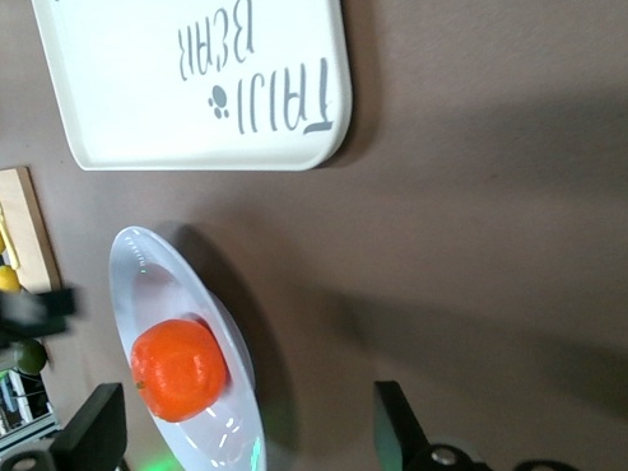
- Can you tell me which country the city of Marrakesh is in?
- Marrakesh is in Morocco.
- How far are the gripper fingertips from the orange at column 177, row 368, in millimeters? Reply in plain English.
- The orange at column 177, row 368 is 192 millimetres away.
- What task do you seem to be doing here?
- Picking up or placing fruit
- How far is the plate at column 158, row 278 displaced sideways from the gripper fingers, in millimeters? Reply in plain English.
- Something like 84 millimetres to the left.
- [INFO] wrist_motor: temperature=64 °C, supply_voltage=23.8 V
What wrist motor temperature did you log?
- 64 °C
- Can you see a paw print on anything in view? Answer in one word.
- Yes
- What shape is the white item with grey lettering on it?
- Rectangular with rounded corners
